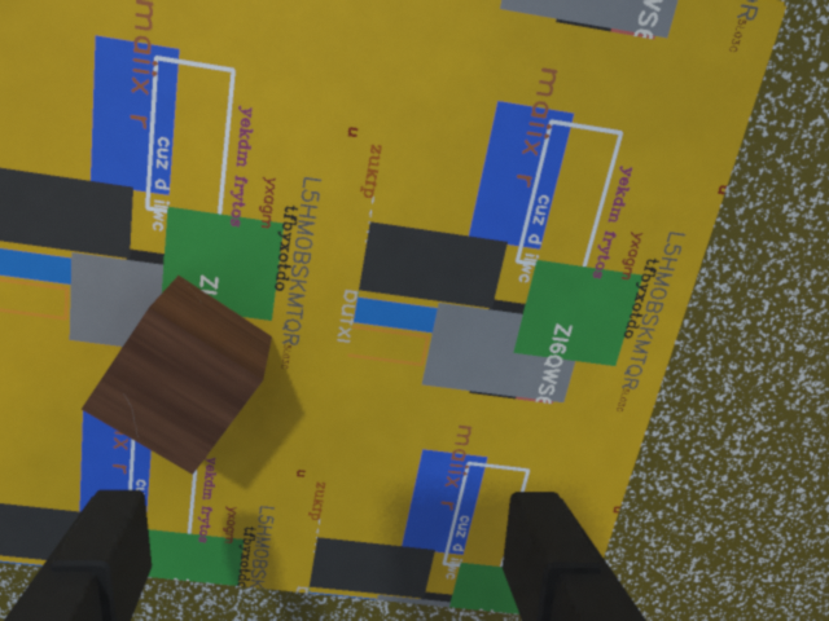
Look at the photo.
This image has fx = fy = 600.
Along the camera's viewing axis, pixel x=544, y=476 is 6.2 inches out.
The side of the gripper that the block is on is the left.
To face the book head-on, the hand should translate 0.2 inches to the left and 2.1 inches up.
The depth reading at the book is 5.3 inches.
